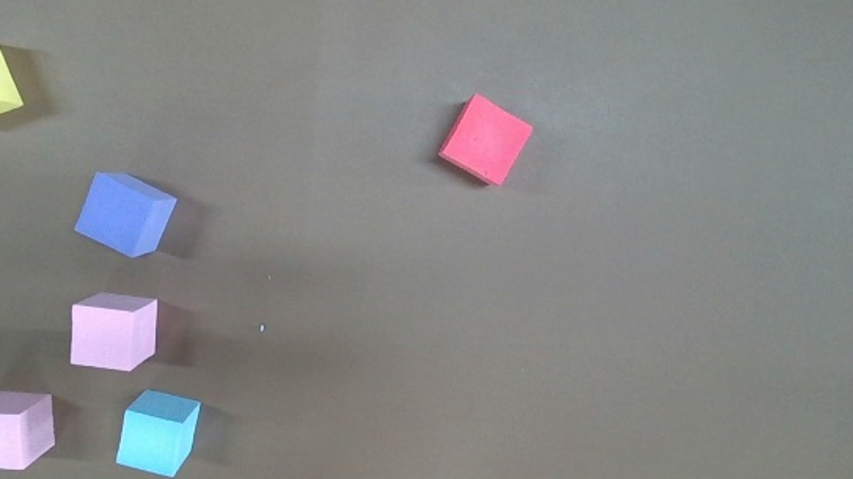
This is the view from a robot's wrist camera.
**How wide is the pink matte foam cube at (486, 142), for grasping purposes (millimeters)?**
The pink matte foam cube at (486, 142): about 62mm.

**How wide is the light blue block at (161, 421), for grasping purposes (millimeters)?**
The light blue block at (161, 421): about 69mm.

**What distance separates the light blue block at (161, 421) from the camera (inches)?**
It's roughly 23.6in from the lens.

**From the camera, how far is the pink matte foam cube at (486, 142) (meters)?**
Depth: 0.541m.

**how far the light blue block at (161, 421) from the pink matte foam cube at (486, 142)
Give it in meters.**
That's roughly 0.410m.

